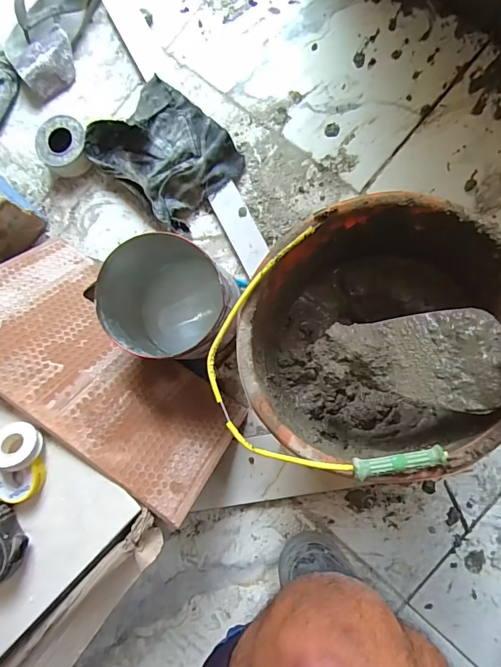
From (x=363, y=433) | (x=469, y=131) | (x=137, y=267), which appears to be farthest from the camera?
(x=469, y=131)

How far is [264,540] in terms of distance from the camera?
1.852 feet

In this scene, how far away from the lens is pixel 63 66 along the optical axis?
2.166 feet

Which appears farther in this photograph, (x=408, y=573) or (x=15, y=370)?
(x=408, y=573)

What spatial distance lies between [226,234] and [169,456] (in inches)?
12.97

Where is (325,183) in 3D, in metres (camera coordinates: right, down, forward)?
(0.113, -0.226, 0.603)

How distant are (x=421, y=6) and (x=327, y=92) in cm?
19.7

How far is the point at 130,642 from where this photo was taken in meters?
0.58

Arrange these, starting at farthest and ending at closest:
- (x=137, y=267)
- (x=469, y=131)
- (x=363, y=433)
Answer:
(x=469, y=131)
(x=137, y=267)
(x=363, y=433)

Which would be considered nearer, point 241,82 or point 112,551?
point 112,551

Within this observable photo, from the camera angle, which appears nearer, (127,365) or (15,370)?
(15,370)

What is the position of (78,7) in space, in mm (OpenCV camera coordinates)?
(-281, -534, 655)

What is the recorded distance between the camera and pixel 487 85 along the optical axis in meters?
0.59

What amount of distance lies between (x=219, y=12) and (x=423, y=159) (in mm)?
415

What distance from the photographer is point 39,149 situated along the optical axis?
62.5cm

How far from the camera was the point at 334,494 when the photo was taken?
0.56m

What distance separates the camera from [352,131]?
0.60m

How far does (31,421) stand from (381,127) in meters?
0.62

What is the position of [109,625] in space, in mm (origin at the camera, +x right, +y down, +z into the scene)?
(-205, 426, 583)

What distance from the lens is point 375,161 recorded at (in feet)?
1.95

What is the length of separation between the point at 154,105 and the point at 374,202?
1.387 ft

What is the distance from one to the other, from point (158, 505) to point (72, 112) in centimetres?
64.4

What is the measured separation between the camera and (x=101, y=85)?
673 mm
